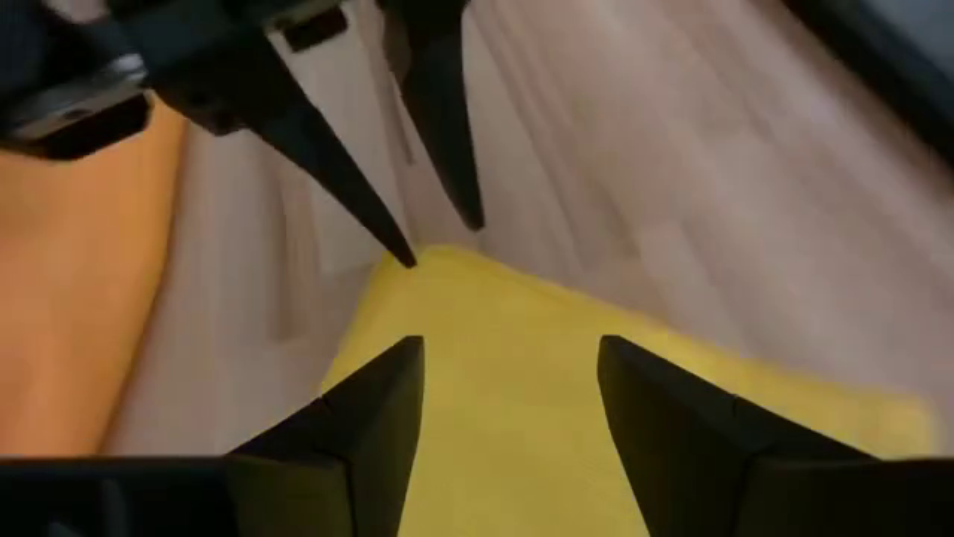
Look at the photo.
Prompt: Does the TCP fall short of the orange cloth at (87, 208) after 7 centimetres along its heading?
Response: Yes

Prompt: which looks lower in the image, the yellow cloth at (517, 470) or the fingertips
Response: The yellow cloth at (517, 470)

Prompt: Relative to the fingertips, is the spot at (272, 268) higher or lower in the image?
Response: Higher

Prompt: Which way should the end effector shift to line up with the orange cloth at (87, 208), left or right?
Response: Left

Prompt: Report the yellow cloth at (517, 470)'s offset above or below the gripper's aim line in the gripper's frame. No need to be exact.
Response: Down: 7 centimetres

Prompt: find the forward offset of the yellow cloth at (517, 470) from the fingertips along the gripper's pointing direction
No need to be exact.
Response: 4 centimetres

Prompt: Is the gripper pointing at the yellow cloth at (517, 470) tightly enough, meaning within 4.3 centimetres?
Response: No

